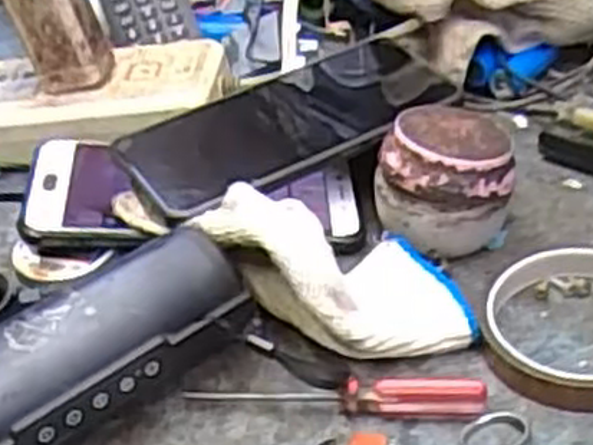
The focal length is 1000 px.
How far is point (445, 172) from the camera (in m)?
0.441
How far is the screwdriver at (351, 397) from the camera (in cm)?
40.0
